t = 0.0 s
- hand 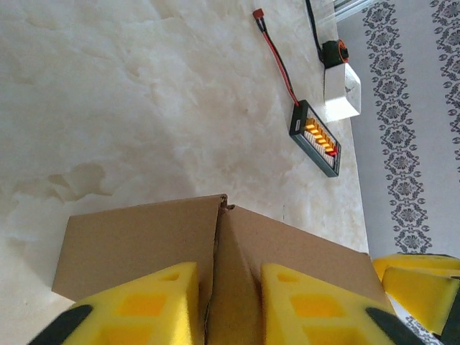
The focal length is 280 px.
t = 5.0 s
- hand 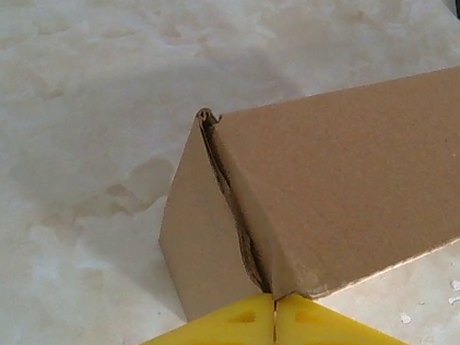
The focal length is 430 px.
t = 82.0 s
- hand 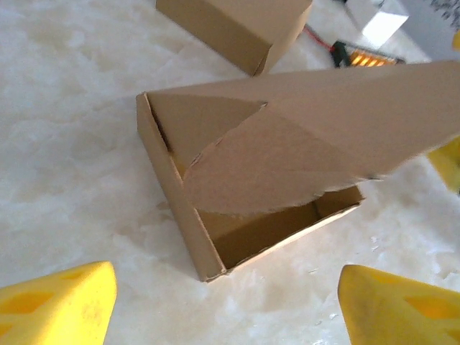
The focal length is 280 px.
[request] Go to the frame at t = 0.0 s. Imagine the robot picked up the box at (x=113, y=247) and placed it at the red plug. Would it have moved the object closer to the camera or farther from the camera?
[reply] Farther
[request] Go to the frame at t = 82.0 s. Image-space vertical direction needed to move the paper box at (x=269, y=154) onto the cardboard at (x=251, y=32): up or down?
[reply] Up
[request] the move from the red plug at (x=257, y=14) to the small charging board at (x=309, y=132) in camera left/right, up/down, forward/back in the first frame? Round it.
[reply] 0.09 m to the right, 0.16 m down, 0.05 m forward
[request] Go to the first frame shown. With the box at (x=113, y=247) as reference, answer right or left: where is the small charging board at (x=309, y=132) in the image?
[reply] Right
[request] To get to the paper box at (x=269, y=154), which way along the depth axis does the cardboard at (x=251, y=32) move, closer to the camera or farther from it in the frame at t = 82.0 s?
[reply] Closer
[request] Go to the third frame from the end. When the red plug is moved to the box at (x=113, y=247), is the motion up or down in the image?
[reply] Down
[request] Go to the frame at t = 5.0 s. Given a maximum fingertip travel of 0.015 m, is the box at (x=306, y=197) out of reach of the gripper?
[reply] Yes
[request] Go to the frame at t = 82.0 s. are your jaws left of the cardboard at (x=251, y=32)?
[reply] Yes
